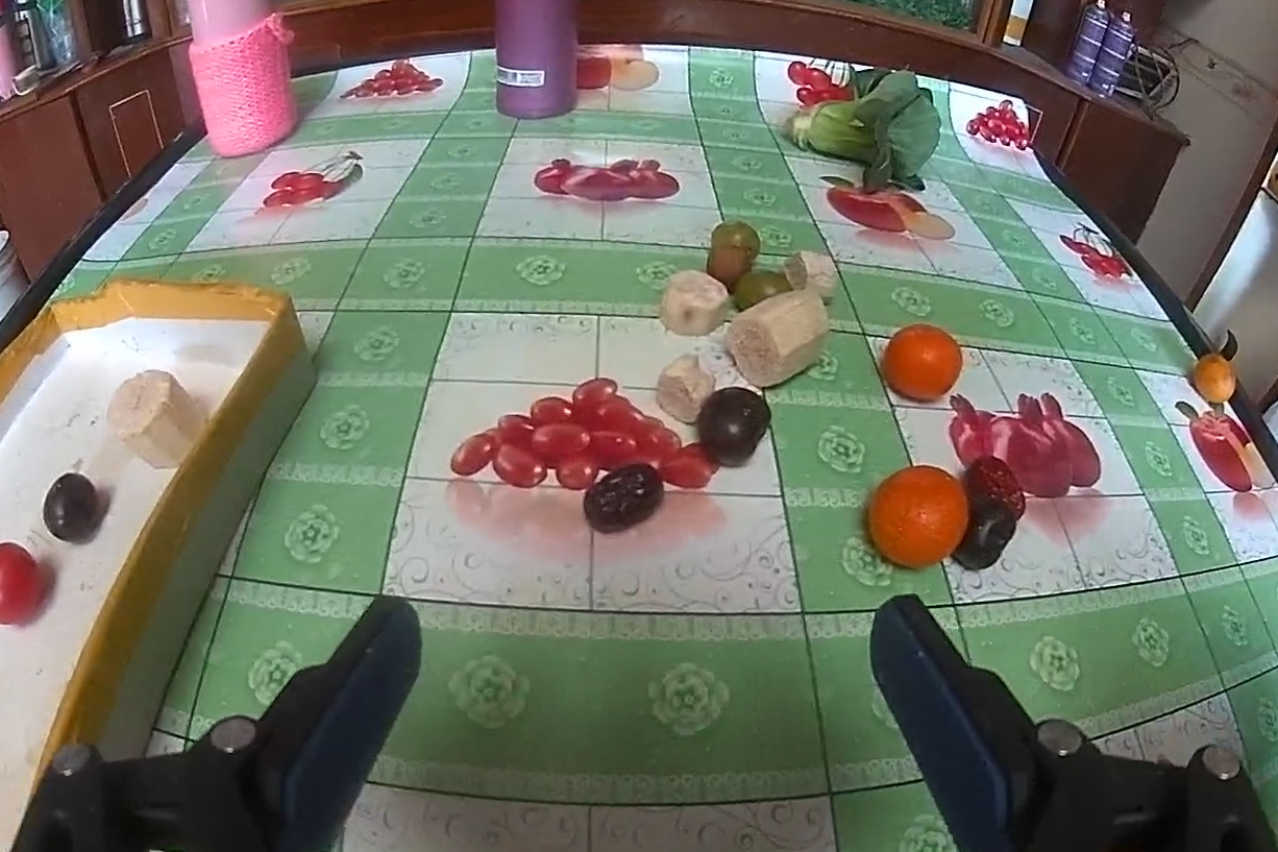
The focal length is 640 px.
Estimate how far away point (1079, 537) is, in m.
0.221
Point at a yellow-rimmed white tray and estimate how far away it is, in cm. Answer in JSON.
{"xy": [164, 305], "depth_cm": 22.2}
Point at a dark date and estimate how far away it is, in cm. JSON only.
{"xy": [620, 497], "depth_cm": 20.4}
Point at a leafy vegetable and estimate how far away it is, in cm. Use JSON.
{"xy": [882, 126], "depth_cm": 37.7}
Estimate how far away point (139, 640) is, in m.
0.132
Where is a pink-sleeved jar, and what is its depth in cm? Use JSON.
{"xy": [241, 59], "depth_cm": 33.7}
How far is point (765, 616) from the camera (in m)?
0.194
